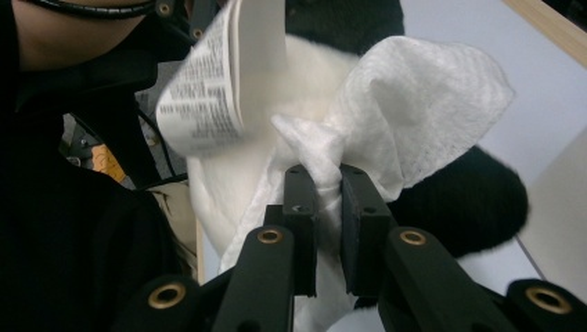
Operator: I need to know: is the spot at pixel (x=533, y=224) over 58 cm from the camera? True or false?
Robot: false
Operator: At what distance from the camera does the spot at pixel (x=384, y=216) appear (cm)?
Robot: 7.3 cm
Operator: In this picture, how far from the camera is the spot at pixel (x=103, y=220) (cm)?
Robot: 37.2 cm
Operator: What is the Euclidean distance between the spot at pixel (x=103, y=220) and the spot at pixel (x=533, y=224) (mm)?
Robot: 455 mm
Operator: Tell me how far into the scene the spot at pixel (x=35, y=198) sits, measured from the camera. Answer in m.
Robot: 0.326 m
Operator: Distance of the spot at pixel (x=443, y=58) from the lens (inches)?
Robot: 3.8 in
